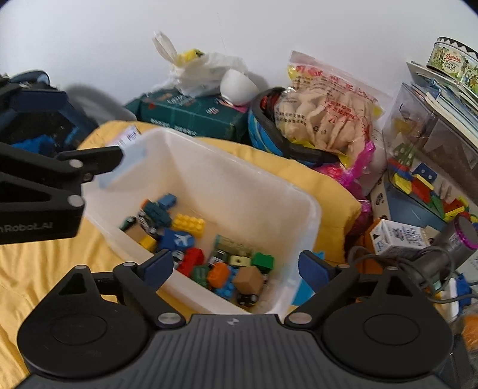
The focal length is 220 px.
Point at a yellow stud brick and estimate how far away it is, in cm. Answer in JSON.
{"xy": [190, 223], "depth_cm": 35.4}
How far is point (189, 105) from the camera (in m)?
0.51
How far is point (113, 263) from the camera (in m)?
0.30
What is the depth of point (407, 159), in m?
0.35
